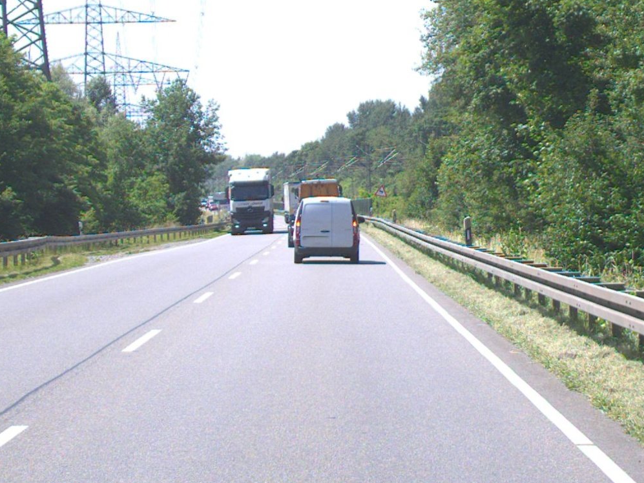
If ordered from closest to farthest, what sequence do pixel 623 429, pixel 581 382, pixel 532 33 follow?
pixel 623 429 → pixel 581 382 → pixel 532 33

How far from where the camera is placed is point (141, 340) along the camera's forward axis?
24.5 meters

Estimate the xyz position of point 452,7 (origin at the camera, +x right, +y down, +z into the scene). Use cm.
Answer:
(413, -739, 7011)

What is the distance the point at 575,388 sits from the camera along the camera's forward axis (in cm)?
1820

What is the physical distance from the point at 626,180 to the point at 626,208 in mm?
696

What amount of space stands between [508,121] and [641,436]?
64326 mm

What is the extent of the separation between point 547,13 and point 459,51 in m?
13.5

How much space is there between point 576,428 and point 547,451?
4.51ft

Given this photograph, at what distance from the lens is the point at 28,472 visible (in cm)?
1247

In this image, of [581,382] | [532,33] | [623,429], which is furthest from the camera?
[532,33]

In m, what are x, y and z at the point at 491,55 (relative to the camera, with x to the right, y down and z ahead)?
(4.88, -5.31, 63.59)

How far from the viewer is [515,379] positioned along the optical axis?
1919 cm

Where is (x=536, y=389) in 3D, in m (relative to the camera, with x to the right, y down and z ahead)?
(1.75, 1.20, 18.11)

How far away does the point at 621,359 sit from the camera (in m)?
20.5

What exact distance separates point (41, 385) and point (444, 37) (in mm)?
53061

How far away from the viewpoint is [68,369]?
20211mm

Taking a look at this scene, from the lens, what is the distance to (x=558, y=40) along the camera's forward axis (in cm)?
5463

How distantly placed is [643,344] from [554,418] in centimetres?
586

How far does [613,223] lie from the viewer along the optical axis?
43.3 meters

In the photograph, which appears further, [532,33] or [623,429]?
[532,33]

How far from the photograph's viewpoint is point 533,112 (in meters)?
64.3

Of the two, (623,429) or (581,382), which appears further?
(581,382)
